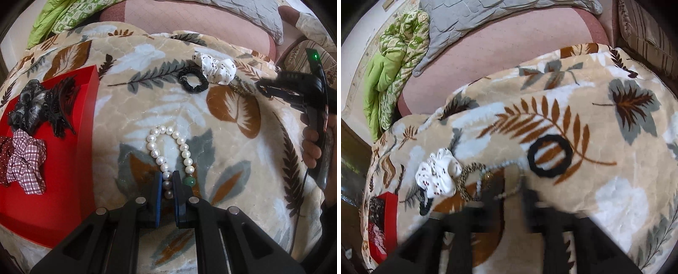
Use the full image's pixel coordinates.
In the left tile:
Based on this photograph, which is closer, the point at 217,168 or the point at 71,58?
the point at 217,168

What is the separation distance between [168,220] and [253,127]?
0.630 feet

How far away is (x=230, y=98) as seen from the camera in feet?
0.669

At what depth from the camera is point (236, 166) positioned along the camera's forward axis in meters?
0.137

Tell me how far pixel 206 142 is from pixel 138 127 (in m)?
0.083

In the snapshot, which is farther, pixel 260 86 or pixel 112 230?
pixel 260 86

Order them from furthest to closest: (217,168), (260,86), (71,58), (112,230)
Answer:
(260,86) > (71,58) > (217,168) > (112,230)

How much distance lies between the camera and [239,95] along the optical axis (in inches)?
8.56

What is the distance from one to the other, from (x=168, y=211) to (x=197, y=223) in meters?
0.055

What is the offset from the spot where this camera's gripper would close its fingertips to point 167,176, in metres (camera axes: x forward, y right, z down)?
(-0.003, 0.000, 0.000)

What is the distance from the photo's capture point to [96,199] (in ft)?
0.351

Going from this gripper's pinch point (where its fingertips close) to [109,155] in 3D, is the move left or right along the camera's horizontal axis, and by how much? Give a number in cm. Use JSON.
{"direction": "left", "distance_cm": 6.3}

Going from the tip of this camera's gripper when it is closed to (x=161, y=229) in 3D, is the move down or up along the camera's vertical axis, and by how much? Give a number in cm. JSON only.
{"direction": "down", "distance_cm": 4.6}

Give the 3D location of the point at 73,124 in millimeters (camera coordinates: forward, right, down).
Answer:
(139, -125, -22)

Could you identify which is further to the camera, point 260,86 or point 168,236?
point 260,86

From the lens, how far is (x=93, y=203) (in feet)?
0.332

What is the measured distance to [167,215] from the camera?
0.108 meters

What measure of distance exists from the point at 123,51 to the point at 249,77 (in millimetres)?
318

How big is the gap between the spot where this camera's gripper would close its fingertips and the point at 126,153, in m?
0.049

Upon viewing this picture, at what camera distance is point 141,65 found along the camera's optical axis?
0.215 meters

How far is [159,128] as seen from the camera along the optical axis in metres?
0.154

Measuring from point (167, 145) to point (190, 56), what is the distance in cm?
23.4

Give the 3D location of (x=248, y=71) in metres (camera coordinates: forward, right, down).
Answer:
(0.280, 0.236, -0.204)

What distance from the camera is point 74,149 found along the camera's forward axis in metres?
0.123

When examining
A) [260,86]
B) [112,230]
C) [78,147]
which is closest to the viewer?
[112,230]

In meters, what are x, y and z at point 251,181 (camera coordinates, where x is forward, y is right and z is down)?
(0.129, 0.103, 0.048)

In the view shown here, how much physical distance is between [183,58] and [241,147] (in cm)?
21.6
